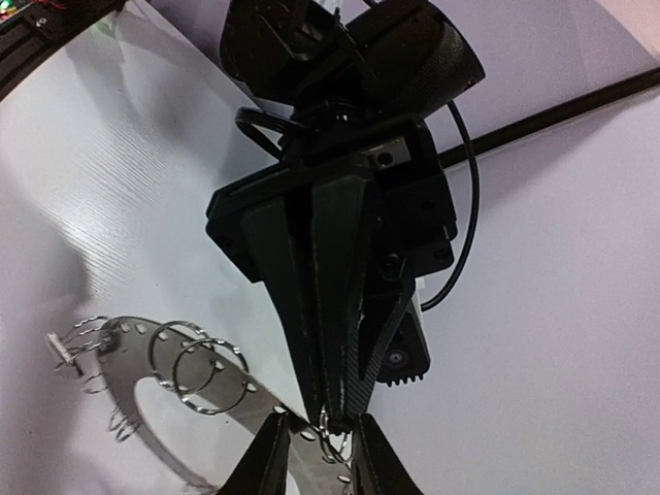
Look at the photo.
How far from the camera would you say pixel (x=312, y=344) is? Roughly 4.0 inches
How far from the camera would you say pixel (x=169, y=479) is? Roughly 11.7 inches
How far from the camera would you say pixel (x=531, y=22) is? Roughly 20.2 inches
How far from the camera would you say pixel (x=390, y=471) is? Roughly 2.5 inches
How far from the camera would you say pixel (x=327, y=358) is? Roughly 3.8 inches
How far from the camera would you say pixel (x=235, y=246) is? Roughly 5.5 inches
